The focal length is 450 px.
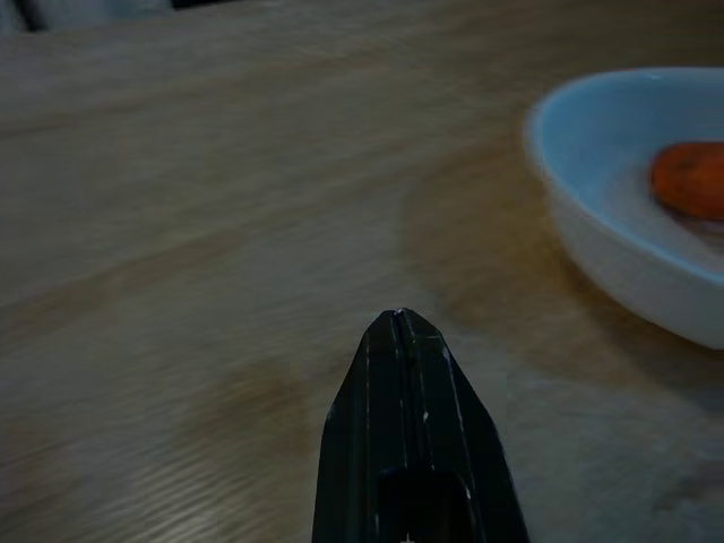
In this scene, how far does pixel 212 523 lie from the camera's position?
0.12m

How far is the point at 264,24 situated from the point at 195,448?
430 mm

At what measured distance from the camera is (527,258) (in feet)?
0.63

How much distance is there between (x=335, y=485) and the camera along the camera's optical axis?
0.222ft

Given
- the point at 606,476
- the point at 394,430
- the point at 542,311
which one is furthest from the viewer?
the point at 542,311

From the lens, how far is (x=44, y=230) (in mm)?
215

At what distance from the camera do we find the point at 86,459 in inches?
5.28

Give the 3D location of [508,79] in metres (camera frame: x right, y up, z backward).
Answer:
(0.110, 0.144, -0.329)

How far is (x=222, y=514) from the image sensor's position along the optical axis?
0.12 m

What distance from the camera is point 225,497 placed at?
12.6cm

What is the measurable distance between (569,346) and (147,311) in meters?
0.16

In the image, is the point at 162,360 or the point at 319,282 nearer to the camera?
the point at 162,360

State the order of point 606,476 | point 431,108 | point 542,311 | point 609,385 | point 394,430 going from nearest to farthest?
point 394,430
point 606,476
point 609,385
point 542,311
point 431,108

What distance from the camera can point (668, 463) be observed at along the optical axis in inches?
5.11

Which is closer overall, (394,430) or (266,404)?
(394,430)

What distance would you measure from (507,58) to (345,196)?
0.750 ft

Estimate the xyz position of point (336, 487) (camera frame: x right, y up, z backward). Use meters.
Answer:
(-0.003, -0.032, -0.067)

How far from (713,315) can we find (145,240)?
0.22 meters

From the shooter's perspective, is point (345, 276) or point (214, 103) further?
point (214, 103)

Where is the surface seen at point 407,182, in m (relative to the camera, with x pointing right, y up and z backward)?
(0.025, 0.048, -0.235)

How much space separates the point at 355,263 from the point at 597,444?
0.357 feet

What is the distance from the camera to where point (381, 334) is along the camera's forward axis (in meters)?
0.09

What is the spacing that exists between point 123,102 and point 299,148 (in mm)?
152
